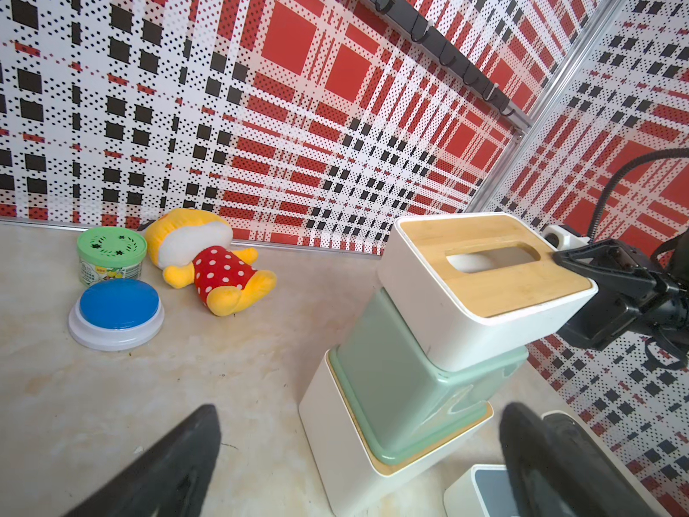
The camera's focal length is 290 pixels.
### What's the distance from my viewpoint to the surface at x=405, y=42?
52.4 centimetres

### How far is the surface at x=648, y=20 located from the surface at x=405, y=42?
59.3 centimetres

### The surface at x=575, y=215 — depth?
70.0 centimetres

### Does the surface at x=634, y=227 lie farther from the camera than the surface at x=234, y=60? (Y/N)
Y

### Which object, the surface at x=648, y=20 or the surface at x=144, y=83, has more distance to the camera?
The surface at x=648, y=20

